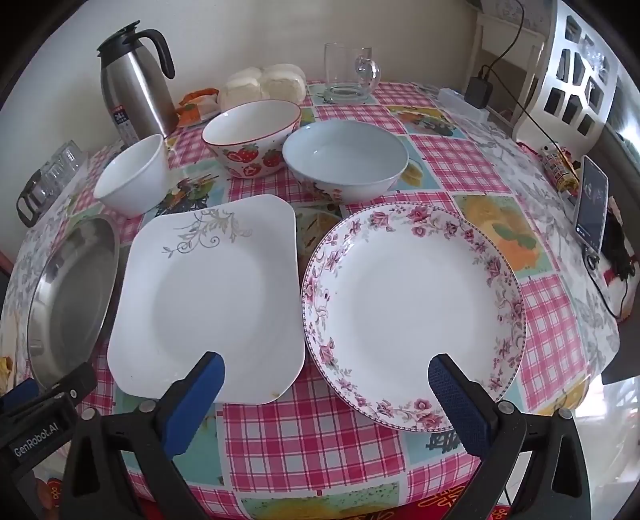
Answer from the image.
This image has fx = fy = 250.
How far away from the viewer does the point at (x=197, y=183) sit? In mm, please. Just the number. 261
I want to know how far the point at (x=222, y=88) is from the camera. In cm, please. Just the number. 28.2
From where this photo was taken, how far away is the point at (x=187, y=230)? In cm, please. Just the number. 20.4
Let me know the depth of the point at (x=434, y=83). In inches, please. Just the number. 18.1
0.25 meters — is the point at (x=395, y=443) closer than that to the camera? yes
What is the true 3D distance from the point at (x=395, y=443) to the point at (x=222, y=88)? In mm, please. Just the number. 501
